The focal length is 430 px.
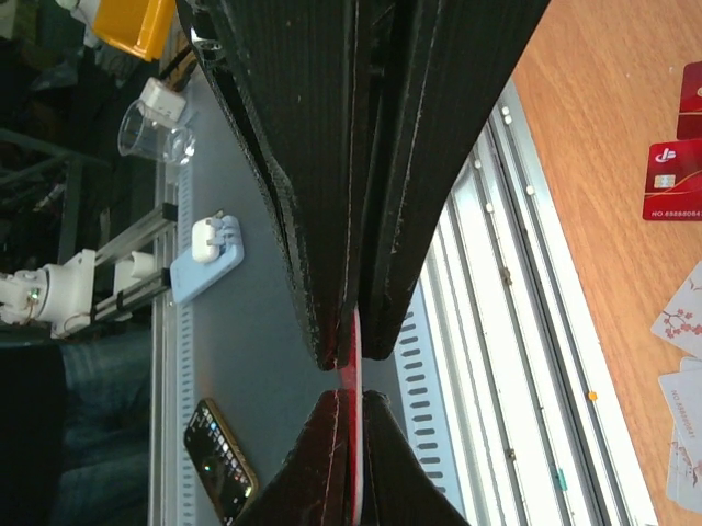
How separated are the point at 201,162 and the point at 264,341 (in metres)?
0.340

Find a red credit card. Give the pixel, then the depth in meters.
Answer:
(351, 363), 0.076 meters

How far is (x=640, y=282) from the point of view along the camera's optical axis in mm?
281

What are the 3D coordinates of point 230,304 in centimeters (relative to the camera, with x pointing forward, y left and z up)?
(56.6, 15.3, -5.8)

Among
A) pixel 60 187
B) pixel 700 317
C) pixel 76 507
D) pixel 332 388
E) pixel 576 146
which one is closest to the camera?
pixel 700 317

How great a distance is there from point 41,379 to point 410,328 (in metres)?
0.887

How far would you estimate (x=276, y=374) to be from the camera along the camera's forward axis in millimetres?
484

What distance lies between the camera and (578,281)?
12.04 inches

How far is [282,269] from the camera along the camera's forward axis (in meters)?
0.512

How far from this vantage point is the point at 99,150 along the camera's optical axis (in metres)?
2.985

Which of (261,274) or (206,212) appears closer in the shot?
(261,274)

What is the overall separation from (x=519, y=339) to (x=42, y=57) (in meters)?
3.777

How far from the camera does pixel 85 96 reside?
9.793 feet

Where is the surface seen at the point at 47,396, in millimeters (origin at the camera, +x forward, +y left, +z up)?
(890, 626, -285)

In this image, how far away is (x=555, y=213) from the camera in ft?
1.064

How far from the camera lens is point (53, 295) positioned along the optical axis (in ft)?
2.603

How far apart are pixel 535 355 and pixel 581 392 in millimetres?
38

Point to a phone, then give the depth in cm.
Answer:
[221, 461], 49.7 cm
